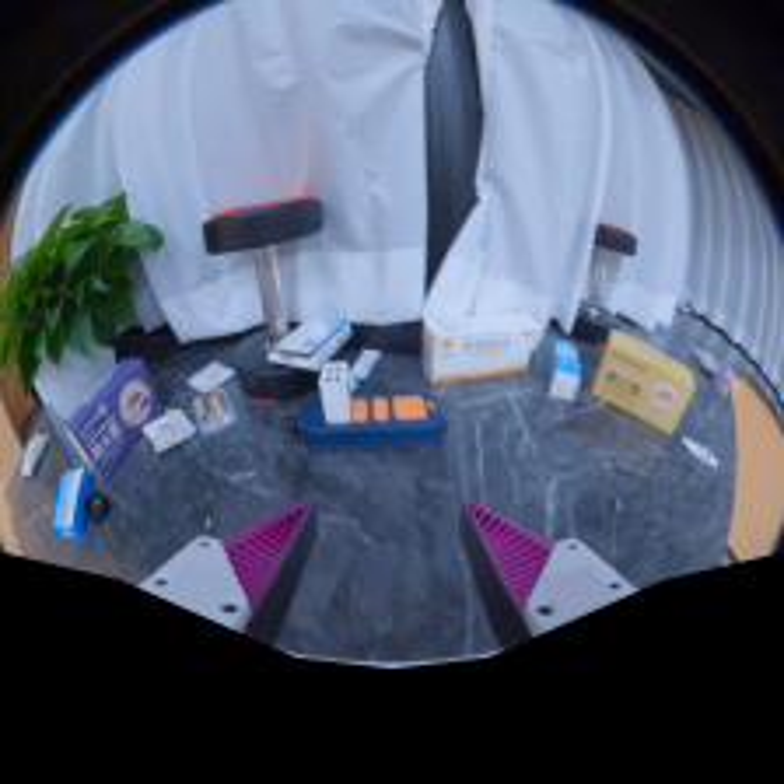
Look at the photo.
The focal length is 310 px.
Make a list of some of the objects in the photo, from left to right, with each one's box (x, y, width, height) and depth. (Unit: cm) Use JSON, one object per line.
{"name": "white packet", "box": [144, 410, 52, 45], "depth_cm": 35.1}
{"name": "white packet", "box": [189, 360, 45, 32], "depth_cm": 46.2}
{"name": "black round stand", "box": [231, 329, 87, 73], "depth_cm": 38.6}
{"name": "blue pill organizer", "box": [298, 396, 150, 56], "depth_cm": 33.9}
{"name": "white small box", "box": [318, 360, 32, 64], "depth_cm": 31.5}
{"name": "white small box", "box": [424, 315, 118, 70], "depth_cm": 42.3}
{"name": "white small box", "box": [550, 340, 31, 62], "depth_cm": 39.8}
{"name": "black round stand", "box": [570, 304, 50, 39], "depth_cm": 54.5}

